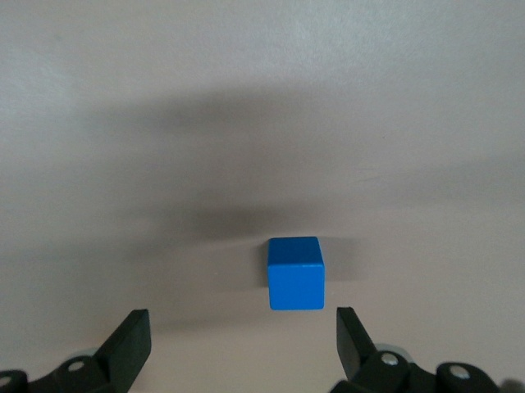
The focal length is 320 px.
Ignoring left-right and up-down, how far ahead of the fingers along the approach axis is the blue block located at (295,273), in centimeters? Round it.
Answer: 11
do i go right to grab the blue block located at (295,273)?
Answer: Yep.
